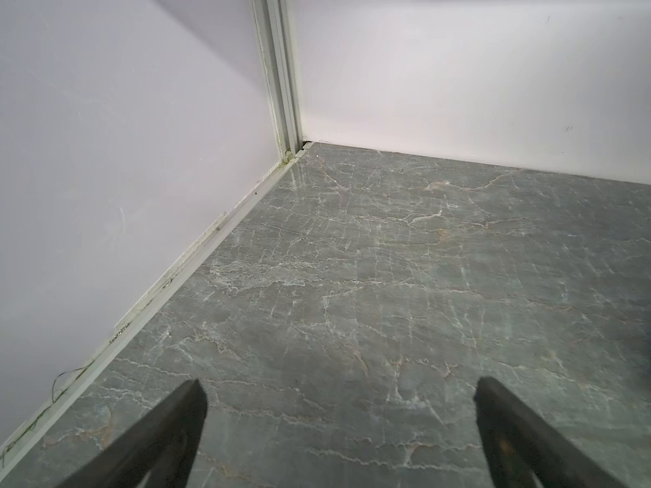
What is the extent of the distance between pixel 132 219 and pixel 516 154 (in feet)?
1.558

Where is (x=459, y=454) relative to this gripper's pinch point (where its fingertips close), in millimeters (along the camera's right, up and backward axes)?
(74, -63, -61)

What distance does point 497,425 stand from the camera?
0.080 metres

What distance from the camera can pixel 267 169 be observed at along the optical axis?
463mm

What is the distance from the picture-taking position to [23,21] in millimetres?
187

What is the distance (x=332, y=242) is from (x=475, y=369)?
0.527ft

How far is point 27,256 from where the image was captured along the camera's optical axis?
0.687ft

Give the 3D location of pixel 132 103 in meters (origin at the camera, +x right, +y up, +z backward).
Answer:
(-0.177, 0.121, -0.257)

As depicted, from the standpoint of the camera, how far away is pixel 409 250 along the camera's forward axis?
270mm

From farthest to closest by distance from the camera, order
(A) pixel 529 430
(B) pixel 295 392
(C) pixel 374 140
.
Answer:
1. (C) pixel 374 140
2. (B) pixel 295 392
3. (A) pixel 529 430

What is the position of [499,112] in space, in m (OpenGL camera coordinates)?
(0.231, 0.164, -0.355)

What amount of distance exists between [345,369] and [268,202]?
216 mm

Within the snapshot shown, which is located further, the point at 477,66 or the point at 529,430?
the point at 477,66

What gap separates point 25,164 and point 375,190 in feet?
1.020

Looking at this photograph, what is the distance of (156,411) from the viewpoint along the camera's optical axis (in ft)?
0.255

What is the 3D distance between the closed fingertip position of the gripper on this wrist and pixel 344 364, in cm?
10.8

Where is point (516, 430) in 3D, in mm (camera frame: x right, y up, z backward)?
(51, -46, -72)

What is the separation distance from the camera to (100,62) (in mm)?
229

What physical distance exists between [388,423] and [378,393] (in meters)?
0.017

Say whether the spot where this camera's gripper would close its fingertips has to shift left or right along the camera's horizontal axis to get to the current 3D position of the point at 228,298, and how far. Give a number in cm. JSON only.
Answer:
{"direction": "left", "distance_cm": 8.8}

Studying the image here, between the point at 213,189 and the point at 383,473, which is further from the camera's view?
the point at 213,189

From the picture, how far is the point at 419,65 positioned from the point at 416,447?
39.7 centimetres

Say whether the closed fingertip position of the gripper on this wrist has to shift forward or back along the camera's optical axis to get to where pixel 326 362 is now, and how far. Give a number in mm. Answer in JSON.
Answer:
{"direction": "forward", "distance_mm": 105}

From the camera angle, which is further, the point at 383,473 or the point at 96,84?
the point at 96,84

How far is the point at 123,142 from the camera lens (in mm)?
257

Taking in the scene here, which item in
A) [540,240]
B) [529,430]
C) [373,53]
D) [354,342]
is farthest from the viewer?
[373,53]

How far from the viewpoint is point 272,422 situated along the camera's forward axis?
177 mm
